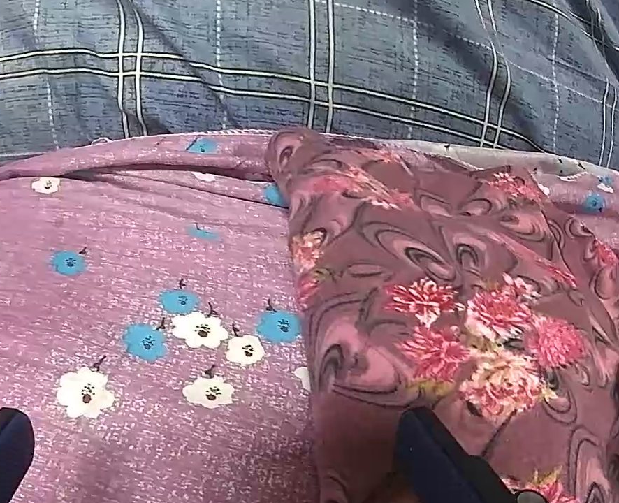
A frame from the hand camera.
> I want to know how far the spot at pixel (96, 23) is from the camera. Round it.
Around 0.26 m.
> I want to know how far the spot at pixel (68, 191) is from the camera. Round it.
Around 0.27 m.
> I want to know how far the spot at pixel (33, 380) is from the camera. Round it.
Around 0.14 m.
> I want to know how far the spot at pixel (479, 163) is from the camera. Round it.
Around 0.33 m.
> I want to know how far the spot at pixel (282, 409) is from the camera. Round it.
Around 0.16 m.
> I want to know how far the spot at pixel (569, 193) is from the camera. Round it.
Around 0.31 m.
